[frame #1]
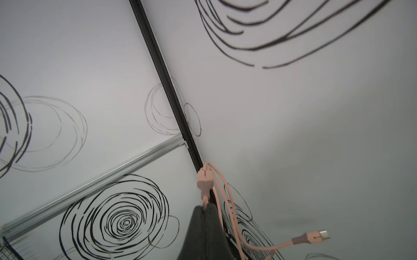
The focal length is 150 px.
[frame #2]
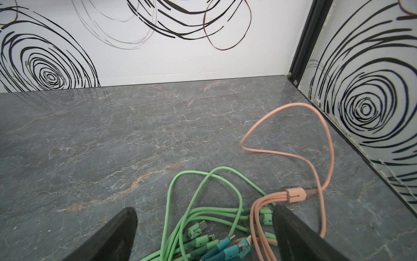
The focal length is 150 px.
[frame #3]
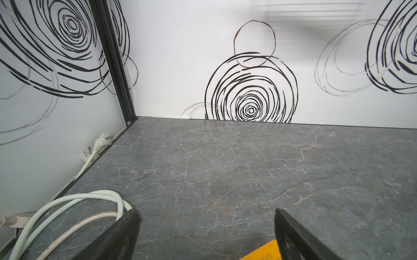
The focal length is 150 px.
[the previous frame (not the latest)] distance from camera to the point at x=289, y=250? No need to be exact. 78 millimetres
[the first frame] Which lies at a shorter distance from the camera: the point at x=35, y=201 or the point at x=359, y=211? the point at x=359, y=211
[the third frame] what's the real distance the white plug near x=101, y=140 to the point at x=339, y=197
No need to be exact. 528 millimetres
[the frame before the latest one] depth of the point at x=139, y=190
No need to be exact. 205 millimetres
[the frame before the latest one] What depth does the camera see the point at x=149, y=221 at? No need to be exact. 177 millimetres
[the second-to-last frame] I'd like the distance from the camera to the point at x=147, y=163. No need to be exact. 236 millimetres
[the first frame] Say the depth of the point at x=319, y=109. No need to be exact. 147 millimetres
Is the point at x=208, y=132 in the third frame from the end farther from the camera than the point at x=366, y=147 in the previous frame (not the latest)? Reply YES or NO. YES
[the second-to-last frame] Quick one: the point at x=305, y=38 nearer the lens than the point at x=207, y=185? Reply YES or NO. NO
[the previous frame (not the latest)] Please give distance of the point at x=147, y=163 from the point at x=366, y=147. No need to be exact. 398 millimetres
